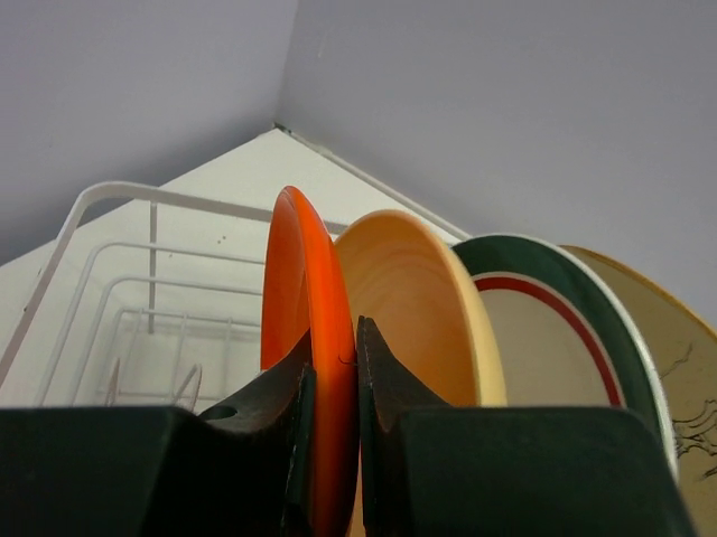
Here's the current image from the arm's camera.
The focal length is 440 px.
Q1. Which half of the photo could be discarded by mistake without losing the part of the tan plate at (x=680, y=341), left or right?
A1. left

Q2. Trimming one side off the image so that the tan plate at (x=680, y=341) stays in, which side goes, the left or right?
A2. left

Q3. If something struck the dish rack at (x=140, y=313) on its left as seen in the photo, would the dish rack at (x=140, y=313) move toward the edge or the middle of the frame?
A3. the middle

